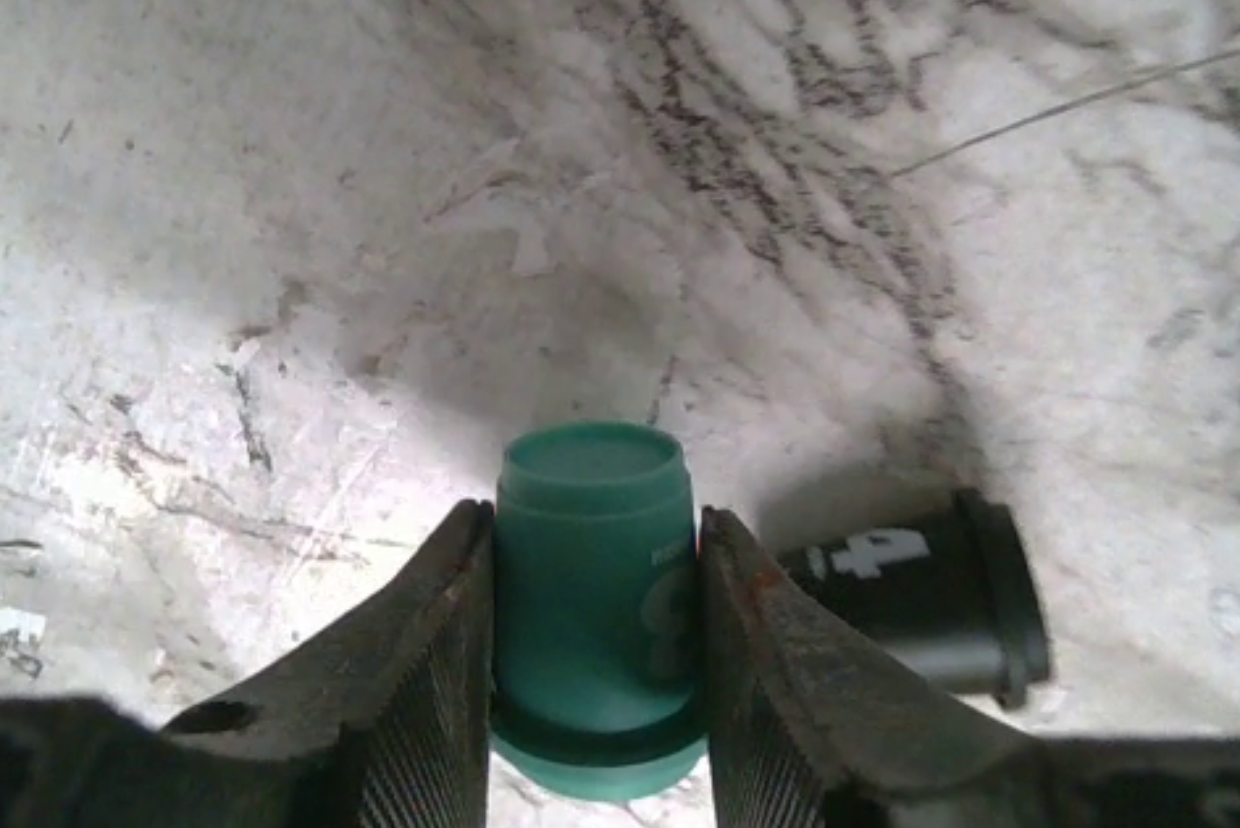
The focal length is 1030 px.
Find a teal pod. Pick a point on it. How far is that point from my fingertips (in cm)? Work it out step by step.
Where the fingertips would meet: pixel (573, 527), depth ≈ 15.0 cm
Teal pod: pixel (597, 563), depth ≈ 13.1 cm
Forward = object depth − fingertip depth = 13.1 − 15.0 = -1.9 cm
Right of the fingertips ≈ 0.4 cm
Down from the fingertips ≈ 0.2 cm
Distance = √(forward² + right² + down²) = √((-1.9)² + 0.4² + 0.2²) = 2.0 cm
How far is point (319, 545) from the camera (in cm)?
17.2
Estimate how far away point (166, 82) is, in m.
0.146
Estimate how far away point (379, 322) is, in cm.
16.1
